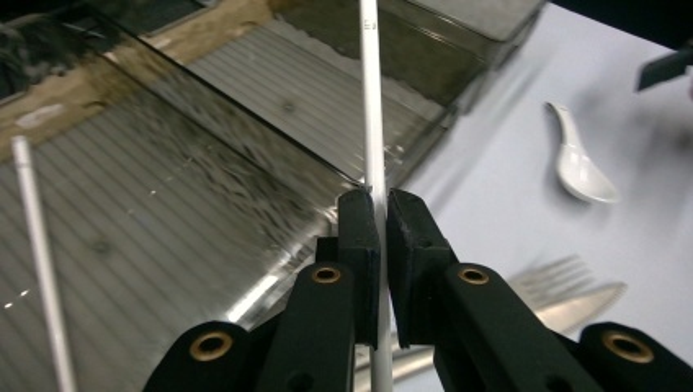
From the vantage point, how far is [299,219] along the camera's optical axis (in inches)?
9.88

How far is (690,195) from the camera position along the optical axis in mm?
299

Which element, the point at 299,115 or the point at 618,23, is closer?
the point at 299,115

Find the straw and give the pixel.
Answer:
(371,105)

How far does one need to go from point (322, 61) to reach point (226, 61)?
0.094m

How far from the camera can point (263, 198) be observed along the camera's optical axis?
256mm

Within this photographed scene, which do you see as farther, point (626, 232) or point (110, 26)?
point (626, 232)

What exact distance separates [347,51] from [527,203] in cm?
21.6

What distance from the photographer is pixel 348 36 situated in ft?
1.091

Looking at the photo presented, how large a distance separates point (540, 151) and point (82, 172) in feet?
1.221

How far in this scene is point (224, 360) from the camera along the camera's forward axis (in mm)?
53

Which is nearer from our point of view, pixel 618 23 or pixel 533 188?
pixel 533 188

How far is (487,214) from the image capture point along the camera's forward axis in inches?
10.64

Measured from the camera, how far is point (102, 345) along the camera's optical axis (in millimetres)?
198

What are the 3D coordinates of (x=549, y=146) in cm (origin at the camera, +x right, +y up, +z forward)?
(18.5, 4.4, 31.7)

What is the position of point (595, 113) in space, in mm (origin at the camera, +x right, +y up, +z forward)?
(249, 81, 348)

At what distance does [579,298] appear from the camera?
23.7 centimetres

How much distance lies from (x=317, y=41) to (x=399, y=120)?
0.417 ft
